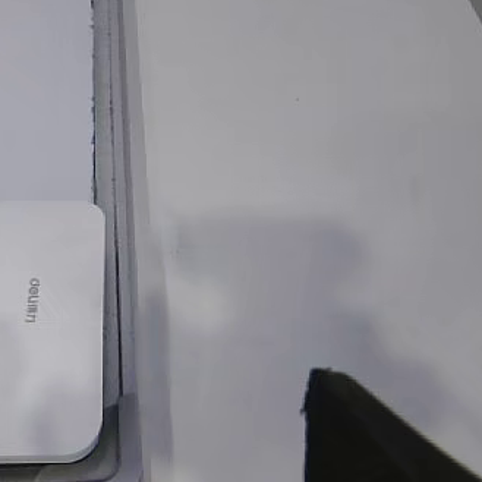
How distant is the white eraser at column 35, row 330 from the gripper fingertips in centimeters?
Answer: 18.4cm.
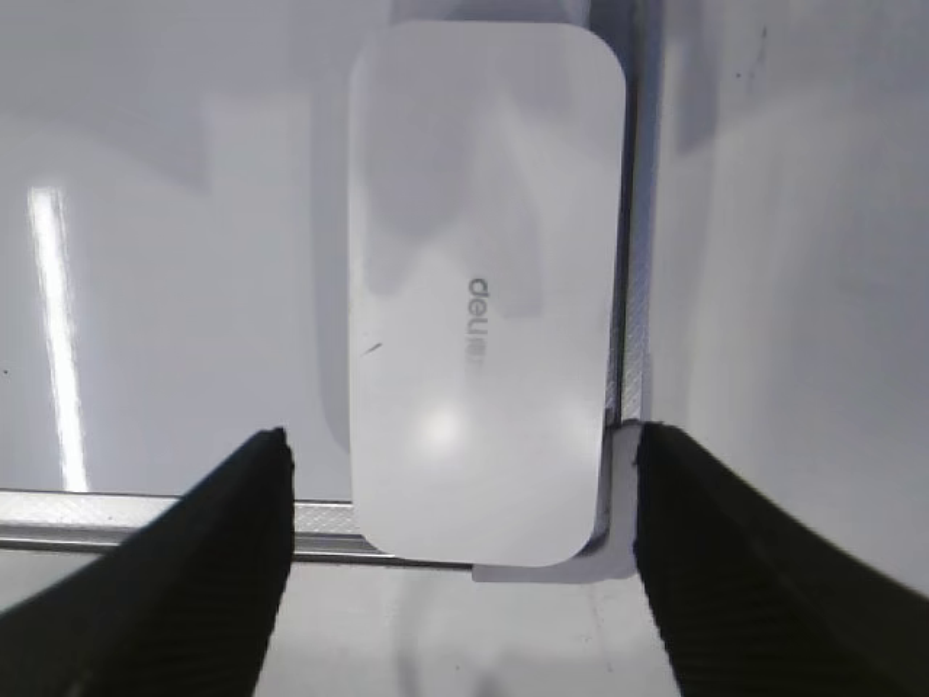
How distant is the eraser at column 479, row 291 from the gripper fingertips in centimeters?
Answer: 5.2cm.
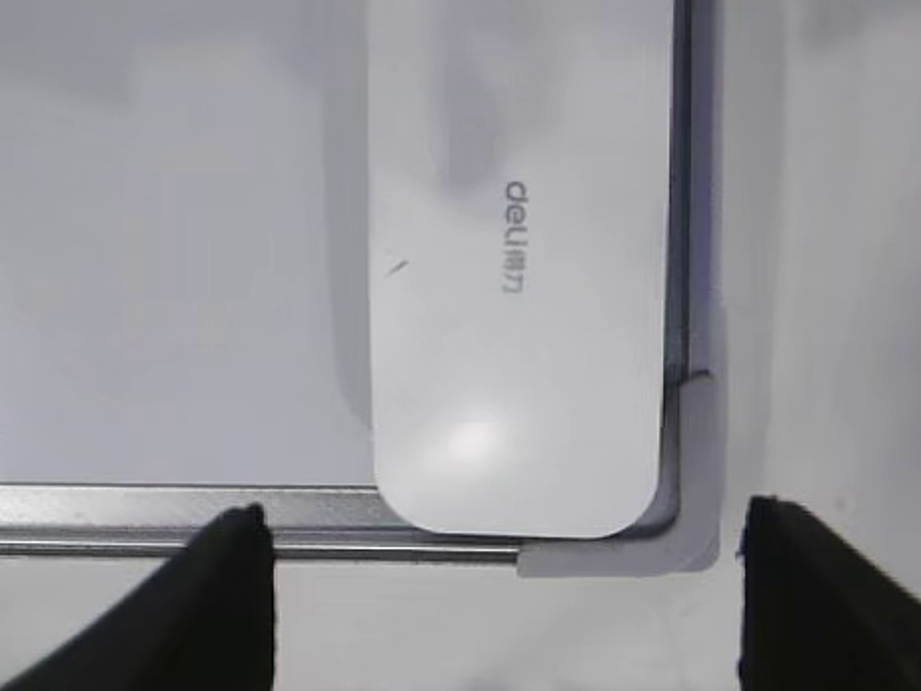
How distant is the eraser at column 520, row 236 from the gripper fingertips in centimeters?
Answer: 9.3cm.
